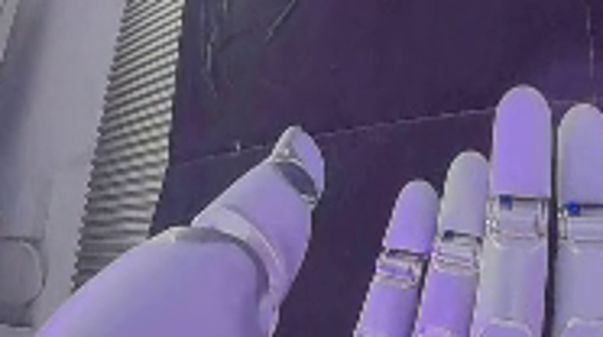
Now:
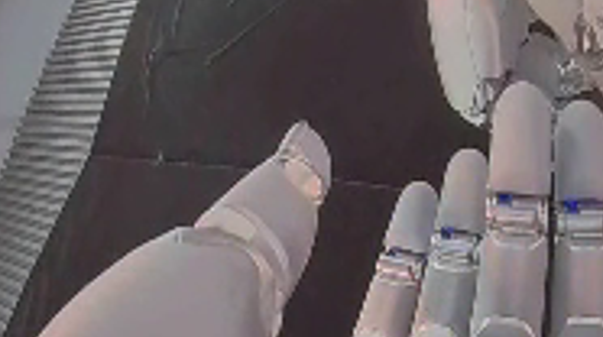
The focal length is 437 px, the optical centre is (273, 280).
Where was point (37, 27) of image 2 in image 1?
[91, 58]
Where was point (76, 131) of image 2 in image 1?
[150, 145]
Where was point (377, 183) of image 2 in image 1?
[476, 107]
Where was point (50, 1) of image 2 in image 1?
[98, 29]
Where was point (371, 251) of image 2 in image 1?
hidden
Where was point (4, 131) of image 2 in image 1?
[80, 166]
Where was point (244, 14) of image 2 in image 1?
out of view
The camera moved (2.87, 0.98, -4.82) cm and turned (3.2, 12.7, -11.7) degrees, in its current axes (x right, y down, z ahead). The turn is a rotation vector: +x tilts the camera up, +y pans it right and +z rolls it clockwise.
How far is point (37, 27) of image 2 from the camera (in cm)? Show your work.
Same point in image 1: (91, 58)
Lens distortion: too large to triangulate
Estimated depth ≈ 162.8 cm
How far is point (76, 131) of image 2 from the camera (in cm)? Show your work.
Same point in image 1: (150, 145)
Lens distortion: too large to triangulate
Estimated depth ≈ 130.8 cm
